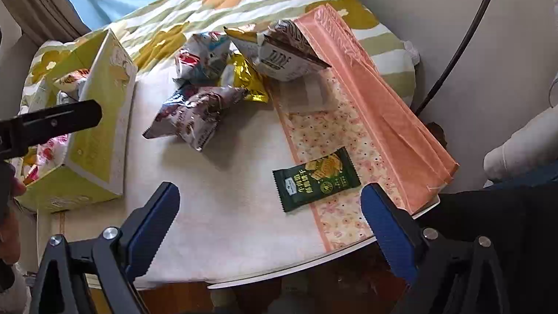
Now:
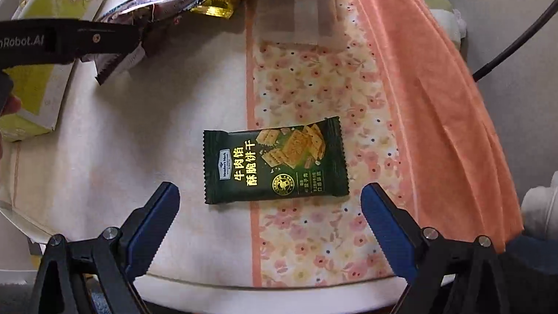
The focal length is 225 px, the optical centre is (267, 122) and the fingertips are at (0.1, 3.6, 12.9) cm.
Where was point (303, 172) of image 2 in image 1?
[335, 178]
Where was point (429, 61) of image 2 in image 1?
[384, 105]
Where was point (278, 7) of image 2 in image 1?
[295, 90]
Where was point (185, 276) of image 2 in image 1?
[281, 263]
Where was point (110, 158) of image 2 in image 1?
[197, 205]
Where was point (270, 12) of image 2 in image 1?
[292, 94]
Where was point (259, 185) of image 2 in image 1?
[314, 191]
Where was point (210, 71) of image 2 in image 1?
[262, 137]
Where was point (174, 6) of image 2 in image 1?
[232, 97]
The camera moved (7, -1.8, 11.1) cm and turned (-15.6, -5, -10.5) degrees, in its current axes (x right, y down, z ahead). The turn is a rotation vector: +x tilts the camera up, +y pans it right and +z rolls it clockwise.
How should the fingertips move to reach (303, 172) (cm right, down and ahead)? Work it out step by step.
Match in image 1: (335, 178)
Lens distortion: too large to triangulate
Depth ≈ 13.9 cm
Right of the camera = (x - centre x) × depth / focal length = (303 - 267) × 13.9 / 225 = 2.2 cm
Down from the camera = (y - centre y) × depth / focal length = (172 - 122) × 13.9 / 225 = 3.1 cm
Offset = (right, down, depth) - fingertips = (2.2, 3.1, 13.9) - (0.1, 3.6, 12.9) = (2.1, -0.5, 1.0) cm
Between the fingers? maybe
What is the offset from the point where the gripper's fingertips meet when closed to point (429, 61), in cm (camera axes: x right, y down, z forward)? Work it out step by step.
Match in image 1: (384, 105)
Lens distortion: too large to triangulate
Depth ≈ 11.9 cm
Right of the camera ≈ 10.9 cm
Down from the camera ≈ -4.1 cm
Offset = (right, down, depth) - fingertips = (10.9, -4.1, 11.9) - (0.1, 3.6, 12.9) = (10.8, -7.7, -1.0) cm
Between the fingers? no
